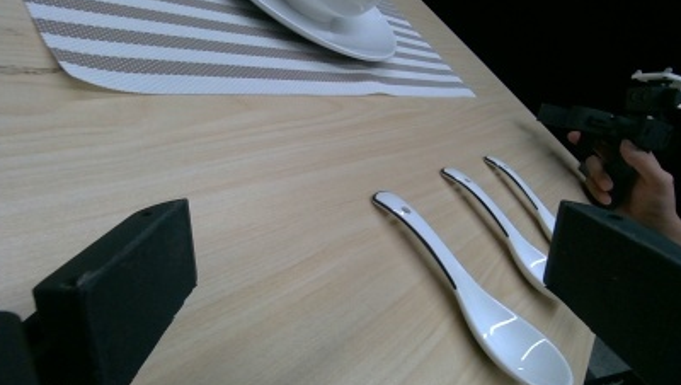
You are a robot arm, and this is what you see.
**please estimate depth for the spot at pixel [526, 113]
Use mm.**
572

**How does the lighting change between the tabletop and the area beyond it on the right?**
The tabletop is fairly well lit, while the area beyond it at the upper right is almost black.

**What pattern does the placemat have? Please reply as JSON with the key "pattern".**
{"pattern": "stripes"}

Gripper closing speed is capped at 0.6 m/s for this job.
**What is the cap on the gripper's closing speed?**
0.6 m/s

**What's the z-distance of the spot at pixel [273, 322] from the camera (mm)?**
141

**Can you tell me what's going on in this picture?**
A gripper's dark jaws hover over a light wooden table with white spoons, a mat and some white dishware, while a hand holds a dark device off to the right.

